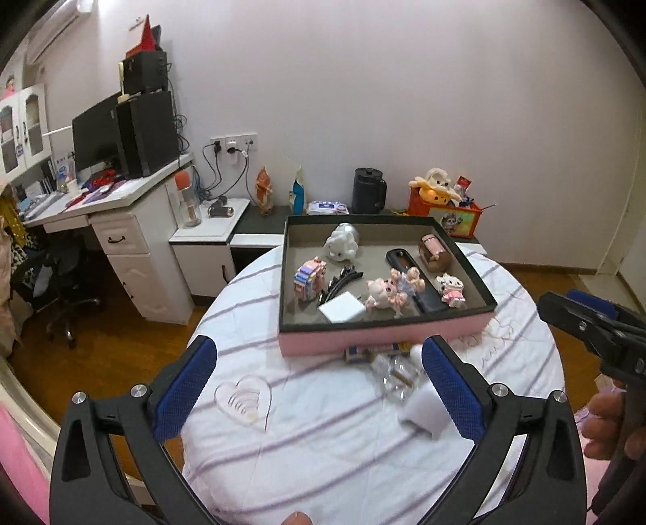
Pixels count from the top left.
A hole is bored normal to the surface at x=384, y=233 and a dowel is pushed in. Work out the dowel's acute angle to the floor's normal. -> Approximately 76°
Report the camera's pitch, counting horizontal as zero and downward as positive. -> Approximately 38°
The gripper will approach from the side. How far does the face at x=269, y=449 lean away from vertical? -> Approximately 90°
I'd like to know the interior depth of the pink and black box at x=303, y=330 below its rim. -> Approximately 5.2 cm
